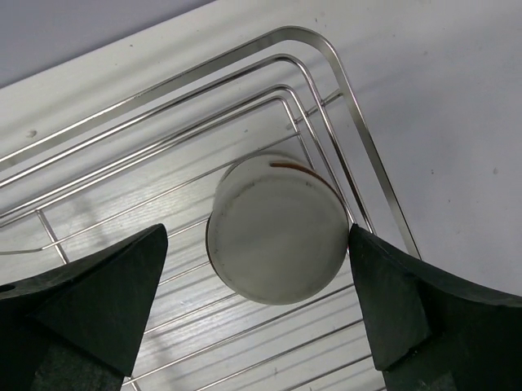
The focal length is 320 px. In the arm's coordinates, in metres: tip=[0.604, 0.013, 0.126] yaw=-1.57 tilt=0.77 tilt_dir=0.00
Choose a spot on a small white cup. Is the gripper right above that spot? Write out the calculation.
Small white cup: at (278, 227)
Where the gripper would land: (256, 233)
Gap right in the image ≈ 0.010 m
Gap up in the image ≈ 0.005 m
Image right, in the arm's axes = (cos(yaw), sin(yaw)) = (cos(-1.57), sin(-1.57)) = (0.001, -1.000)
Image up, in the arm's axes = (-sin(yaw), cos(yaw)) = (1.000, 0.001)
Move = gap right × image right + gap up × image up = 0.010 × (0.001, -1.000) + 0.005 × (1.000, 0.001) = (0.005, -0.010) m
New position = tip + move = (0.604, 0.013) + (0.005, -0.010) = (0.609, 0.003) m
Distance to move = √(0.005² + (-0.010)²) = 0.011 m
Lined up (within 0.02 m)? 0.011 < 0.02, so yes
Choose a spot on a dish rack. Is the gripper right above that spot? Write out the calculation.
Dish rack: at (142, 163)
Where the gripper would land: (256, 233)
Gap right in the image ≈ -0.092 m
Gap up in the image ≈ 0.032 m
Image right, in the arm's axes = (cos(yaw), sin(yaw)) = (cos(-1.57), sin(-1.57)) = (0.001, -1.000)
Image up, in the arm's axes = (-sin(yaw), cos(yaw)) = (1.000, 0.001)
Move = gap right × image right + gap up × image up = -0.092 × (0.001, -1.000) + 0.032 × (1.000, 0.001) = (0.032, 0.092) m
New position = tip + move = (0.604, 0.013) + (0.032, 0.092) = (0.636, 0.105) m
Distance to move = √(0.032² + 0.092²) = 0.097 m
Lined up (within 0.02 m)? 0.097 ≥ 0.02, so no
